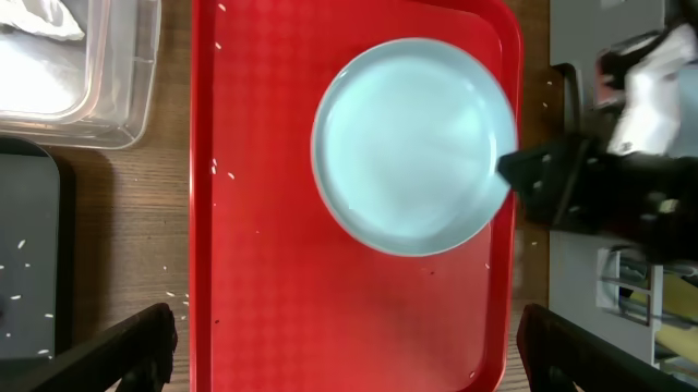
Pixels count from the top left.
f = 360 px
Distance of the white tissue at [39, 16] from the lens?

22.7 cm.

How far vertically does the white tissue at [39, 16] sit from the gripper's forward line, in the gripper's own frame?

Up 7.7 cm.

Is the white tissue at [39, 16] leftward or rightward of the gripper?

Left.

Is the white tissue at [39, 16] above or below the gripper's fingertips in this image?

Above.

